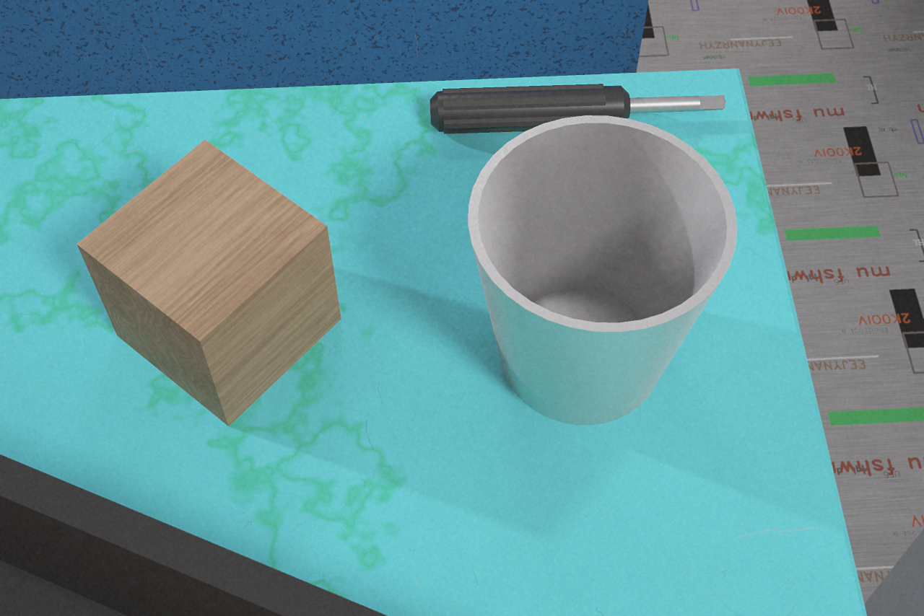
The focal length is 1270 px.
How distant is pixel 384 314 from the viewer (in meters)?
0.452

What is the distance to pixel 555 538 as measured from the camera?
40.7cm

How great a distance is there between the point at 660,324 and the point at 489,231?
0.068 meters

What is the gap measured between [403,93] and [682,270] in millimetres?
154

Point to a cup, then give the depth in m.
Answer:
(596, 260), 0.441 m

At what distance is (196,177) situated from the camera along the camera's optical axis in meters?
0.415

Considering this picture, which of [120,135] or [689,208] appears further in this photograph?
[120,135]

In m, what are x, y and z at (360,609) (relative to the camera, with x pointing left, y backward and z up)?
(0.025, -0.317, -0.075)

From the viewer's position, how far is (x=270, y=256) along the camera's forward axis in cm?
39.8

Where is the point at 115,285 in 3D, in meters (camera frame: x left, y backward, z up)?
(0.110, -0.402, 0.007)

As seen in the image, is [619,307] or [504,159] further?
[619,307]

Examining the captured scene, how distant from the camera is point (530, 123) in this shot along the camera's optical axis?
48.8cm

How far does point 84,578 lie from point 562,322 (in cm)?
15.9

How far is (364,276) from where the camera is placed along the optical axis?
46.1 centimetres

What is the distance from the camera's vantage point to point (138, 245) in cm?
40.0

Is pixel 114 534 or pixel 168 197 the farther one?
pixel 168 197

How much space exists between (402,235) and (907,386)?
1.146 metres

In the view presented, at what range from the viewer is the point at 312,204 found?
479mm

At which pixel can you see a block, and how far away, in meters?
[215, 279], 0.393 meters
